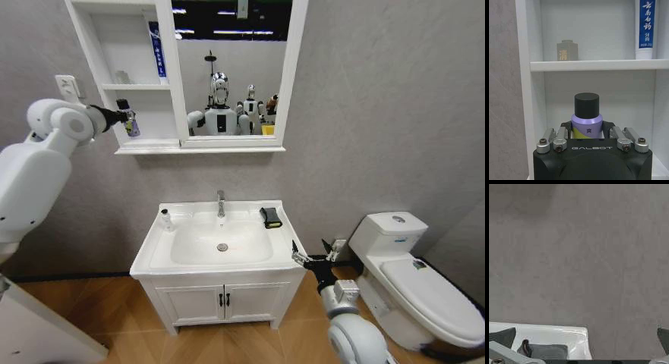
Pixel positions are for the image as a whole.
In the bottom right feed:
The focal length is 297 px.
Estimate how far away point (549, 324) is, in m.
0.697
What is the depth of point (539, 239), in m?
0.665
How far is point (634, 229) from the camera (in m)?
0.687
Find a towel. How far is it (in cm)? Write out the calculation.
Location: (546, 351)
Opposite edges: (519, 348), (568, 354)
Apparent size = √((568 − 519)² + (354 − 348)²) = 49 px
Actual size ≈ 10.2 cm
Depth = focal length × actual size / apparent size = 297 × 10.2 / 49 = 61.8 cm
